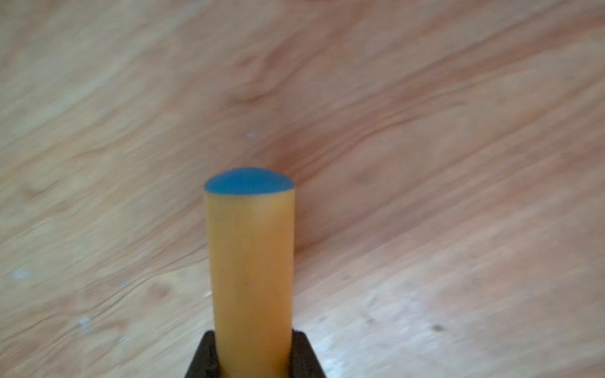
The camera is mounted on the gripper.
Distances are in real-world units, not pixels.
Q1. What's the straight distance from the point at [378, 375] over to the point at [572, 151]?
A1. Approximately 11.3 centimeters.

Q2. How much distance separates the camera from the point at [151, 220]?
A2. Approximately 12.4 centimeters.

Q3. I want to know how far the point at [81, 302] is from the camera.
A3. Approximately 12.8 centimeters.

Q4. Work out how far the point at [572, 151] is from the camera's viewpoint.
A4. Approximately 12.1 centimeters.

